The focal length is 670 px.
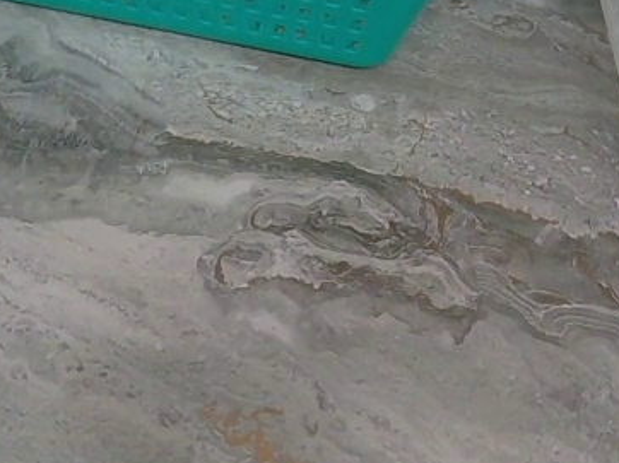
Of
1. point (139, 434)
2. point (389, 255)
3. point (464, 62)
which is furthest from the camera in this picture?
point (464, 62)

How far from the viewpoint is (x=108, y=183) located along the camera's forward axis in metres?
0.265

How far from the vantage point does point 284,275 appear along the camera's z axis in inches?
9.87

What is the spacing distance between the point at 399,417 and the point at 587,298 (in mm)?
91

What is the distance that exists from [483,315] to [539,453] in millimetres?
53

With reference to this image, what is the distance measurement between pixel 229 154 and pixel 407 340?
0.344 feet

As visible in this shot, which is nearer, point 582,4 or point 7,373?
point 7,373

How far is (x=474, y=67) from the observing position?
31.9cm

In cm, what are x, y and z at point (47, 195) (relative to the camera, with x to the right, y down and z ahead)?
(-10.2, -1.4, 25.9)

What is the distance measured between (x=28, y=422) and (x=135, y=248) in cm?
7.3

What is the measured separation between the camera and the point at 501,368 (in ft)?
0.785

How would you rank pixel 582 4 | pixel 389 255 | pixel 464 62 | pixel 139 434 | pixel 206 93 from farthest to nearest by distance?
pixel 582 4, pixel 464 62, pixel 206 93, pixel 389 255, pixel 139 434

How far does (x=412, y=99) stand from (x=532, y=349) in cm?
12.3

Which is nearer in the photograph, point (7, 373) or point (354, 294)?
point (7, 373)

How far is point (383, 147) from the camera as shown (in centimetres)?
28.8

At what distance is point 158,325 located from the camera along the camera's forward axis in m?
0.235

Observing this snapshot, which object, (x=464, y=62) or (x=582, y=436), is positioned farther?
(x=464, y=62)

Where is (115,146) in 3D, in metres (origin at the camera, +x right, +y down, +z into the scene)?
(-0.079, -0.034, 0.275)

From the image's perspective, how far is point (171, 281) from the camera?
0.803 feet

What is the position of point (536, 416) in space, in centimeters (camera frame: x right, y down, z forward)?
(7.9, 6.5, 23.1)

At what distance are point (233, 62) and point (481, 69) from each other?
4.47 inches

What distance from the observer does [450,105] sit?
30.5 cm

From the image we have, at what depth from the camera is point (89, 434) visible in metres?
0.212
